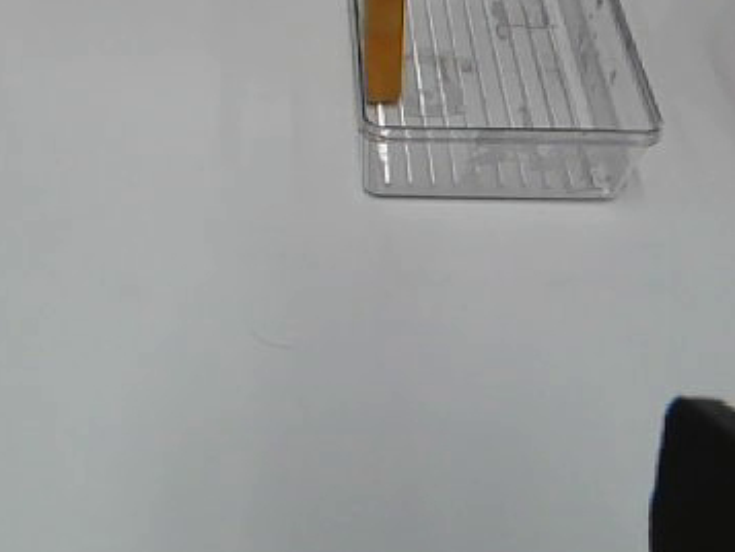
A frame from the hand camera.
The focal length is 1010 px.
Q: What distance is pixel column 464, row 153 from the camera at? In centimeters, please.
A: Roughly 46.5 cm
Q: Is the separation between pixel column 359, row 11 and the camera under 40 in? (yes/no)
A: Yes
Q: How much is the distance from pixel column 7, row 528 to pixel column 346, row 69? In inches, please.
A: Roughly 11.3 in
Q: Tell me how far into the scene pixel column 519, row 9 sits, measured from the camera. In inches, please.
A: Roughly 22.8 in
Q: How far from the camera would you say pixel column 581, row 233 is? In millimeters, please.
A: Roughly 479 mm
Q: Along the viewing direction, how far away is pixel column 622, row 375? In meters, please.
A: Roughly 0.433 m
